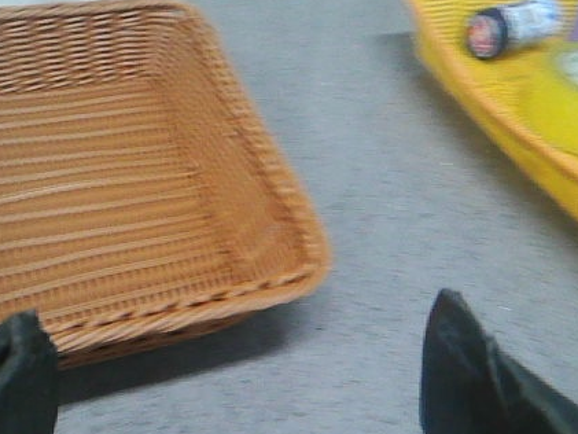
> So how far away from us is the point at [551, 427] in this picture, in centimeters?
roughly 8.0 cm
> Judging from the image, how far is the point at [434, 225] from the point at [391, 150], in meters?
roughly 0.092 m
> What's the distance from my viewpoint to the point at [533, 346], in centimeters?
roughly 41.1 cm
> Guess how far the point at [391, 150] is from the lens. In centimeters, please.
roughly 55.2 cm
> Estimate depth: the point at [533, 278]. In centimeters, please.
roughly 45.4 cm
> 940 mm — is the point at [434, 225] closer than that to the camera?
yes
